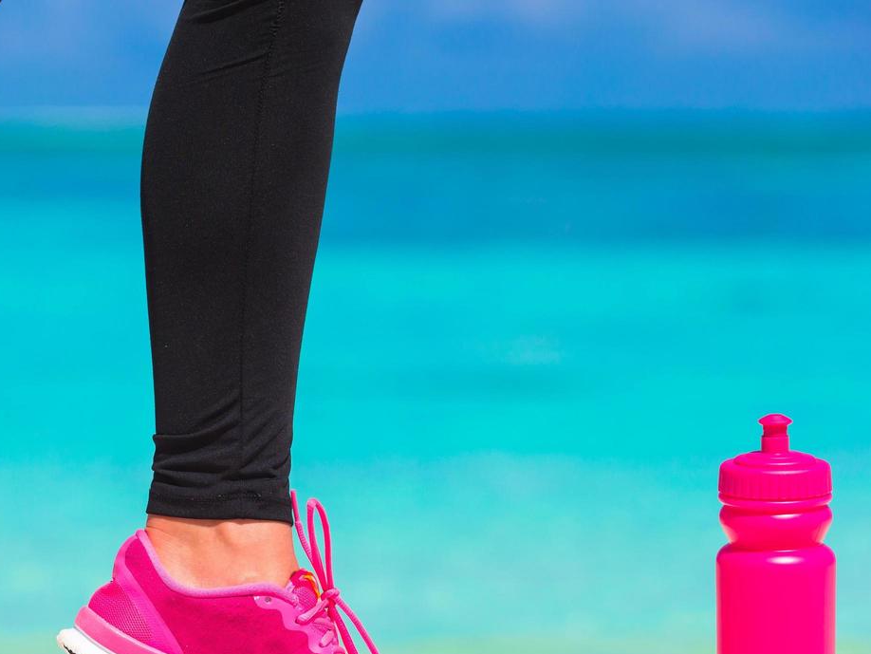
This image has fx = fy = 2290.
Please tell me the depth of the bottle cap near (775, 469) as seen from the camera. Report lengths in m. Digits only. 1.37
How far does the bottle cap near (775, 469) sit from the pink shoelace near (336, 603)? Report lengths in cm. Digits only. 28
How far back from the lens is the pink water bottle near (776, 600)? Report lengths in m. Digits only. 1.37
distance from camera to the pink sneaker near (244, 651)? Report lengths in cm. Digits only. 139
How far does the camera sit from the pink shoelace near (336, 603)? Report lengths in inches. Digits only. 56
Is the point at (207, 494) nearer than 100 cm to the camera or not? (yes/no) no
